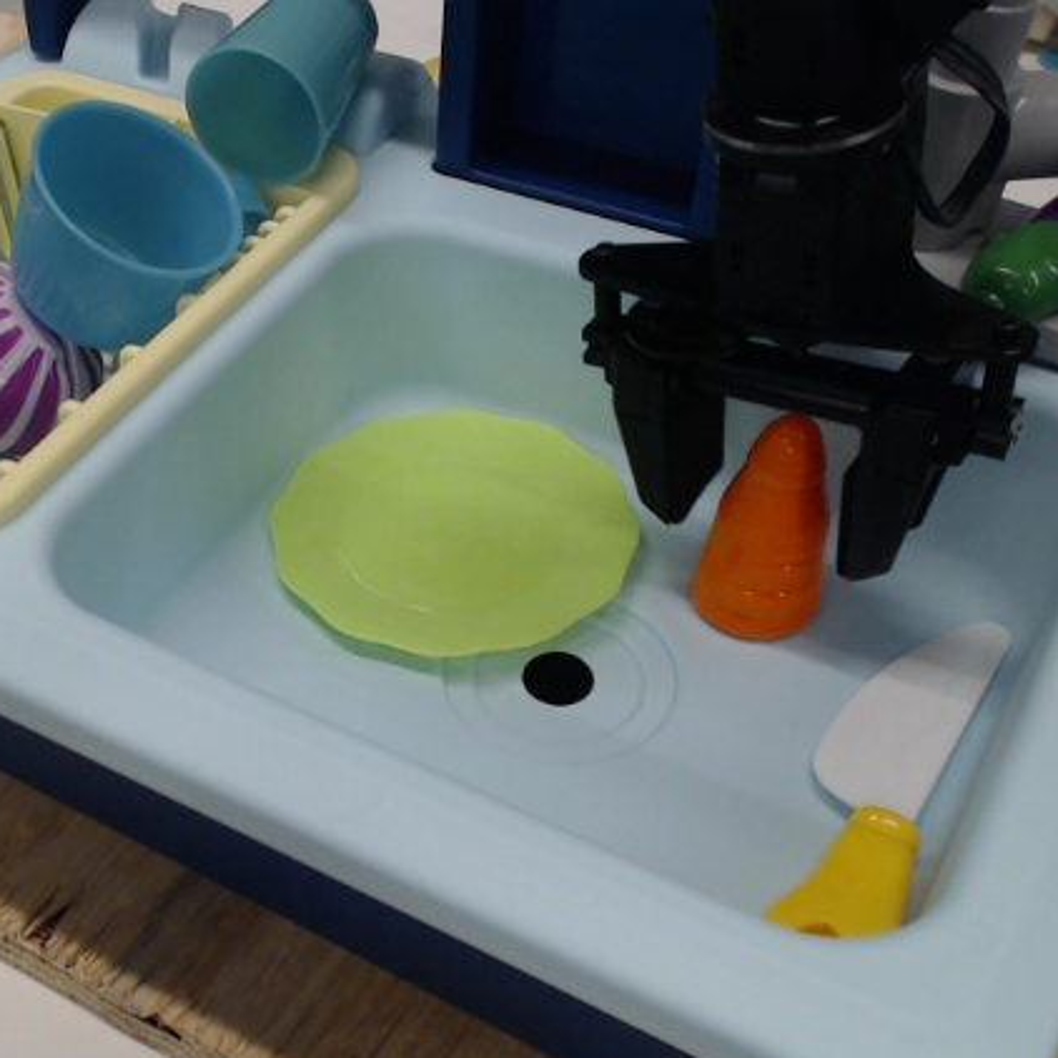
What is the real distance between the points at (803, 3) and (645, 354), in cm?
9.0
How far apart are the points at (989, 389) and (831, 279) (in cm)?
4.1
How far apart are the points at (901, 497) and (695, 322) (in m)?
0.066
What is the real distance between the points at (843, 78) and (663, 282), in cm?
6.8
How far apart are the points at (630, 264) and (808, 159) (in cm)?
6.5
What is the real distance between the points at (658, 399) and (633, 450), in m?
0.019
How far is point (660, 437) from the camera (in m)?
0.364
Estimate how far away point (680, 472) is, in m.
0.377
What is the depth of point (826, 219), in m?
0.306
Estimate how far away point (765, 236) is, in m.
0.317
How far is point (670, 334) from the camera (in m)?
0.356
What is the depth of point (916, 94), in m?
0.317
